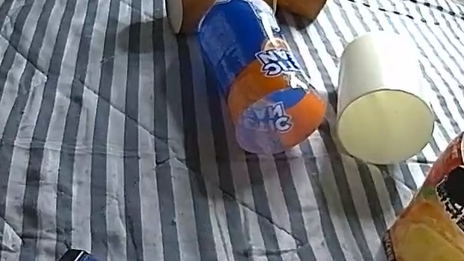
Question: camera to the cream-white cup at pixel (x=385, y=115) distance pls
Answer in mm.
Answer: 321 millimeters.

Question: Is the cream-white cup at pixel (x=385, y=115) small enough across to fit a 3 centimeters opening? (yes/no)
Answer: No.

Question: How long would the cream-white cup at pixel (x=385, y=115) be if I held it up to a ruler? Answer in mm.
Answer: 108 millimeters.

